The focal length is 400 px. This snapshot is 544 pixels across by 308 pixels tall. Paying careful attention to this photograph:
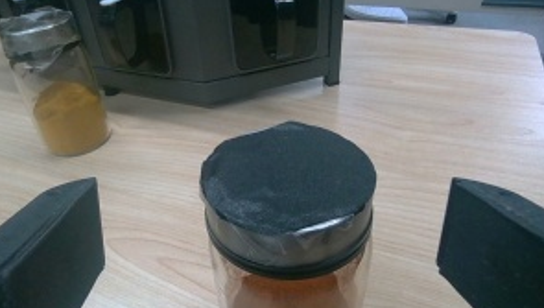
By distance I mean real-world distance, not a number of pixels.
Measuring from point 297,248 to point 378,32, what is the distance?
1.612ft

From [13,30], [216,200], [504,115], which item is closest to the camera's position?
[216,200]

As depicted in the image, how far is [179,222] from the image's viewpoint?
24.6cm

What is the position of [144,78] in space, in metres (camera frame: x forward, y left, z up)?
(0.379, 0.122, 0.072)

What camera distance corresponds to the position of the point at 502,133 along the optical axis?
1.082 ft

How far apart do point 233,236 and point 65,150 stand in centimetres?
25.2

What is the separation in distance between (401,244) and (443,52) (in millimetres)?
318

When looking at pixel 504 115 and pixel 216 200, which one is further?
pixel 504 115

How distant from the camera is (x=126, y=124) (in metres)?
0.352

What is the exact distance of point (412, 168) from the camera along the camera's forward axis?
0.291 m

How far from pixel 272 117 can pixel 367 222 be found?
248mm

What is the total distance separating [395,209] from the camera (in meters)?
0.256

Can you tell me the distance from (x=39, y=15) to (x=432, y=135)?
0.310m

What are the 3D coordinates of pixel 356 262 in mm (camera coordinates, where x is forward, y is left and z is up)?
(121, -25, -33)

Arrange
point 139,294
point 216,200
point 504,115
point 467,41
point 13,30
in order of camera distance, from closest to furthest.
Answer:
point 216,200 < point 139,294 < point 13,30 < point 504,115 < point 467,41

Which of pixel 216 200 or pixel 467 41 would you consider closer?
pixel 216 200

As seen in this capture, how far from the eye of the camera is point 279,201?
11.0 cm

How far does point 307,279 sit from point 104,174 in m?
0.221

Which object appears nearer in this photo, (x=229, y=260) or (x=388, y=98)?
(x=229, y=260)

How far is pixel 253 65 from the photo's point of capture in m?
0.361

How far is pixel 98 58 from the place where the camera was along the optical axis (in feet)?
1.276

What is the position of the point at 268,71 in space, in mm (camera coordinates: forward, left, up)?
(371, 4, 75)

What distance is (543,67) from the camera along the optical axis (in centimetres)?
43.1
